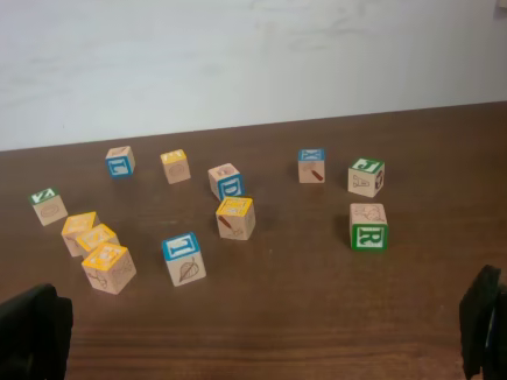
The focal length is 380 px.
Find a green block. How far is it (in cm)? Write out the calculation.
Position in the image: (370, 233)
Edges: (351, 237), (386, 237)
Size in the image = 386 - 351 = 35 px
Actual size ≈ 3.0 cm
Depth = focal length * actual size / size in the image = 380 * 3.0 / 35 = 32.6 cm
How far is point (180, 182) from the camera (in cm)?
49.6
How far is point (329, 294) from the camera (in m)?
0.306
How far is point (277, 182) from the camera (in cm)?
46.6
